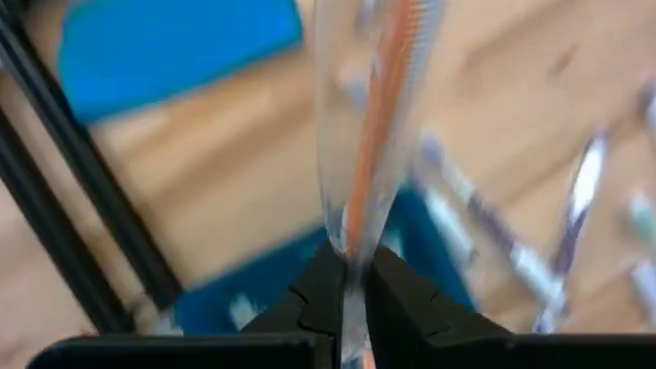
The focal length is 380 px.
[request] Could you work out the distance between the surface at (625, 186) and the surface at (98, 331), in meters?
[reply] 0.44m
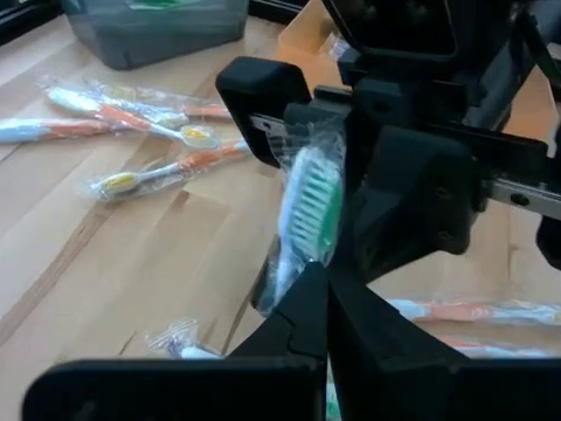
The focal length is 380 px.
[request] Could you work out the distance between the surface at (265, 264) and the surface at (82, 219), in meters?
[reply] 0.14m
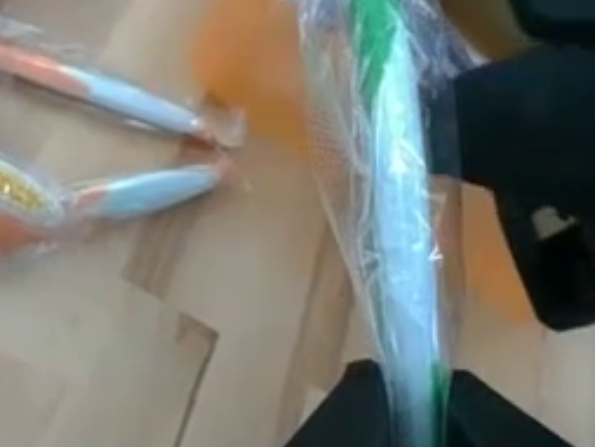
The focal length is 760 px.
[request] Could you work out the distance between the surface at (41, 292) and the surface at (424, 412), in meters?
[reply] 0.19m
